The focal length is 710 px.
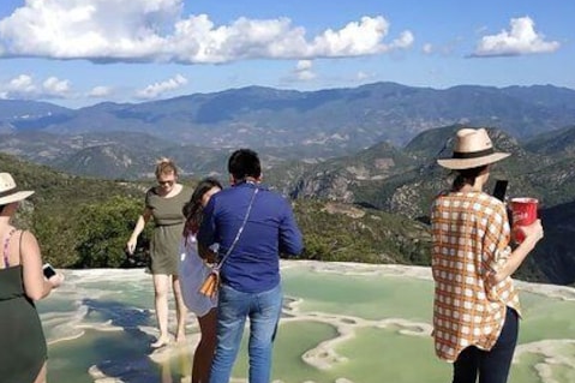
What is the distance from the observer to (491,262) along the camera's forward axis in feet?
12.1

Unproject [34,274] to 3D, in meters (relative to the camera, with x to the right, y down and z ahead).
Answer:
(-1.44, 0.47, 4.21)

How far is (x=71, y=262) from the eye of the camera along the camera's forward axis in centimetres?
2451

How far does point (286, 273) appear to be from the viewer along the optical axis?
1203 cm

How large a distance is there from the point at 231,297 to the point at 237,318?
0.57ft

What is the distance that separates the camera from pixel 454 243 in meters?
3.79

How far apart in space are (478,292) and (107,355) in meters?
5.20

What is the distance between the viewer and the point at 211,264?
5.17 meters

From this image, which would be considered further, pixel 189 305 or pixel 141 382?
pixel 141 382

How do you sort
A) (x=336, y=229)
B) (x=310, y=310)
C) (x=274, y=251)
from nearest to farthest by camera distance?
(x=274, y=251) → (x=310, y=310) → (x=336, y=229)

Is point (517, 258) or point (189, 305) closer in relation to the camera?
point (517, 258)

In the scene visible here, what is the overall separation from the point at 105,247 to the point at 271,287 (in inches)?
774

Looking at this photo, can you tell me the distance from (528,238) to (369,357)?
14.6ft

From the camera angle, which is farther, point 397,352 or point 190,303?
point 397,352

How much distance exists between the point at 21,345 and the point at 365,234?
7505 centimetres

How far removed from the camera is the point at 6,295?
4181 mm

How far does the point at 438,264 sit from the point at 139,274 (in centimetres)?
879

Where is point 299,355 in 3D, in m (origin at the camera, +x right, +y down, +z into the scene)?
(0.14, 1.80, 7.85)

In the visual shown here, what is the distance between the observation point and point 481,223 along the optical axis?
3.67 m

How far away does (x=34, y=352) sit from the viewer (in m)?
4.31

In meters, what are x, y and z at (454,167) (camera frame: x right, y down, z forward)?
(0.89, -0.13, 3.72)

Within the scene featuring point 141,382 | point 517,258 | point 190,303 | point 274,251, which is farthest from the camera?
point 141,382

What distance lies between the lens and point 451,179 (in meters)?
3.78
